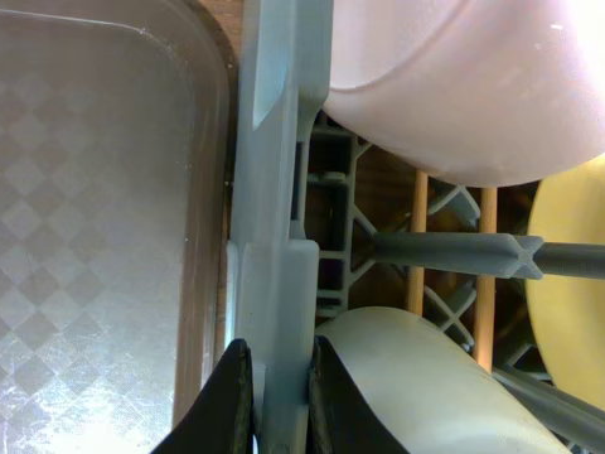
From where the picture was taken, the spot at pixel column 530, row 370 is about 18.4 cm away.
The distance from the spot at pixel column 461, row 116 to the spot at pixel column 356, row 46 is 2.9 cm.
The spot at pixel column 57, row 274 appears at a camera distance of 15.7 cm.
